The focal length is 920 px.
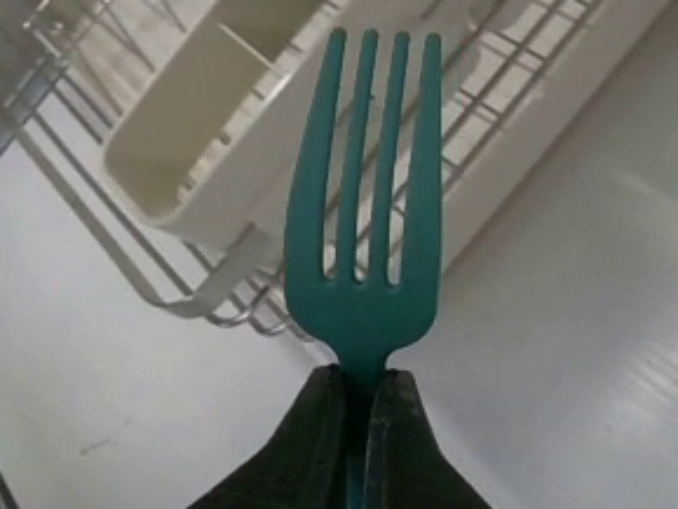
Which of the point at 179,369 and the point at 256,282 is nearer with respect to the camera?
the point at 256,282

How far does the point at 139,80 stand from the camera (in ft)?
1.91

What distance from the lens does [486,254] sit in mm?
433

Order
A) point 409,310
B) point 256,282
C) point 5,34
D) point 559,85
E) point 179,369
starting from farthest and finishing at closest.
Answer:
point 5,34 → point 179,369 → point 559,85 → point 256,282 → point 409,310

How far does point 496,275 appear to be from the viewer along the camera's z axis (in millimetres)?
426

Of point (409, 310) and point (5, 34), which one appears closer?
point (409, 310)

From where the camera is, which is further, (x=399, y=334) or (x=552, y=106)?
(x=552, y=106)

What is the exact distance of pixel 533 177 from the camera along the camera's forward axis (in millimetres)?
434

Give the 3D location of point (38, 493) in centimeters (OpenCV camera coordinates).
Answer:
(-17.4, 13.9, 54.4)

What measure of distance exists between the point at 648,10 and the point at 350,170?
31.3 centimetres

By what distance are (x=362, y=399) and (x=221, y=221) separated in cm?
18.5

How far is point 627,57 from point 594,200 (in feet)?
0.24

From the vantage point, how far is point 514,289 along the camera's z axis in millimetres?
418

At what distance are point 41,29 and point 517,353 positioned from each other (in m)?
0.41

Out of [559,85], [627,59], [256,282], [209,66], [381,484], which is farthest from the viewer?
[627,59]

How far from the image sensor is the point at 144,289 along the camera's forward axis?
1.120 ft

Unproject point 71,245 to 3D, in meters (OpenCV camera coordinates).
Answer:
(-0.173, -0.006, 0.612)

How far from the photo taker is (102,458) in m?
0.53

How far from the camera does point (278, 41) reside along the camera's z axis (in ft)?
1.07

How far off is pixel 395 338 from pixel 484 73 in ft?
1.08

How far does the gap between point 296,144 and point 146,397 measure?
26.4 cm

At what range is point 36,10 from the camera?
62.8cm

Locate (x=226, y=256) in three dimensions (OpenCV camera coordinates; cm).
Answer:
(-3.8, 0.1, 32.1)
